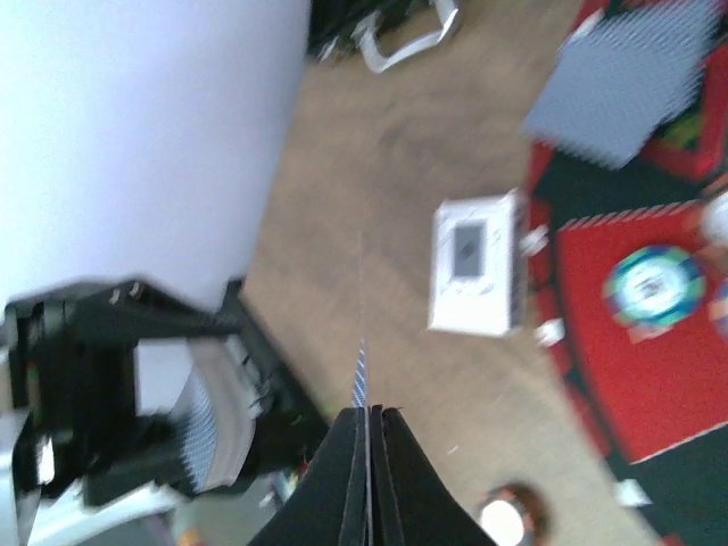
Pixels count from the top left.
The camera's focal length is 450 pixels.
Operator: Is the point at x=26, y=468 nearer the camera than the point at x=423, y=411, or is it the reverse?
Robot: The point at x=26, y=468.
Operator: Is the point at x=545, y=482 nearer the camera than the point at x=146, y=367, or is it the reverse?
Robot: The point at x=545, y=482.
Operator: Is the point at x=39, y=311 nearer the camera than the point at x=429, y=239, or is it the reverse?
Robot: The point at x=39, y=311.
